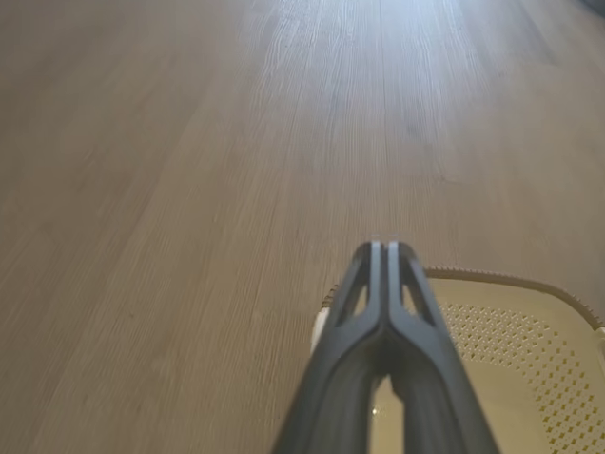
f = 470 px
From the camera, how far is the spot at x=131, y=389?
Options: 14 inches | 35 inches | 9 inches | 22 inches
22 inches
Guess how far the spot at x=427, y=98 is from the lens.
Options: 23 inches | 40 inches
40 inches
Work out how far the spot at x=355, y=172 is from the camera's viewpoint.
Options: 49 inches | 32 inches
32 inches
Where along the depth axis is the spot at x=578, y=349, counting from the camera?
Options: 4 inches | 18 inches | 9 inches | 38 inches
18 inches
Next: the spot at x=495, y=341 or the spot at x=39, y=177, which is closer to the camera?
Options: the spot at x=495, y=341 | the spot at x=39, y=177
the spot at x=495, y=341
Report the depth value at the spot at x=369, y=46.
Options: 46 inches | 88 inches
46 inches
